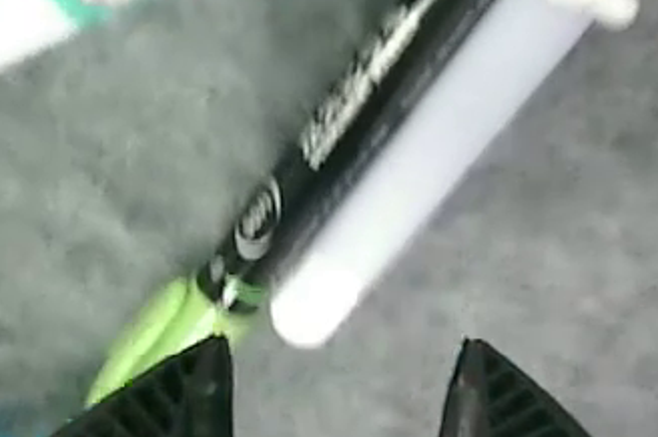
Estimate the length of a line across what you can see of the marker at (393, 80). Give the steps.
Physical span ≈ 1.2 cm
Edges: (357, 52), (420, 101)
Span in pixels = sqrt((420 - 357)^2 + (101 - 52)^2) = 80 px
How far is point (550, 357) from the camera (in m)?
0.156
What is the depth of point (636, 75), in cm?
13.6
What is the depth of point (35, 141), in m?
0.143
